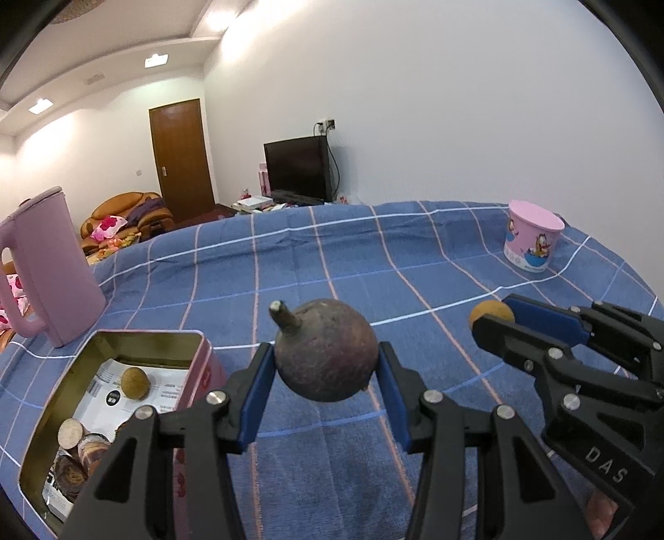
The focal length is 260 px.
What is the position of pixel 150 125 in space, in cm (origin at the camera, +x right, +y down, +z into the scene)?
(-270.3, -245.2, 265.1)

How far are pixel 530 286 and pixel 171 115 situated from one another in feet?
15.032

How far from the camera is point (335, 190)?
1.628 meters

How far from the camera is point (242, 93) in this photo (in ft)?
6.876

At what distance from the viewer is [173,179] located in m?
3.307

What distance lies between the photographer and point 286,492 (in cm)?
11.0

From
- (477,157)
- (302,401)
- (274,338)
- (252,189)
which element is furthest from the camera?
(252,189)

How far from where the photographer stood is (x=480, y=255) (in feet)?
1.109

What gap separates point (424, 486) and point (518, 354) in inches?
2.76

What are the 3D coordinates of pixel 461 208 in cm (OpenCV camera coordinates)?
(23.1, -12.8, 37.0)

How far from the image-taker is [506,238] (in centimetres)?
33.3

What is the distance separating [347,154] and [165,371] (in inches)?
61.93

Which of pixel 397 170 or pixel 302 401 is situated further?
pixel 397 170

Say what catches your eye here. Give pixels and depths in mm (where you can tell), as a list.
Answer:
- dark purple-brown mangosteen (326, 351): 95 mm
- open pink tin (124, 338): 180 mm
- pink kettle (50, 266)
- small fruit (490, 312): 111 mm
- pink cartoon cup (531, 237): 269 mm

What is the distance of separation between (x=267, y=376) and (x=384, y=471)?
9.7 centimetres

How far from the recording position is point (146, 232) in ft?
7.810

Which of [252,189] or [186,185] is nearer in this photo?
[252,189]

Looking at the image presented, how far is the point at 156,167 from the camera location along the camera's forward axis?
302.9 cm
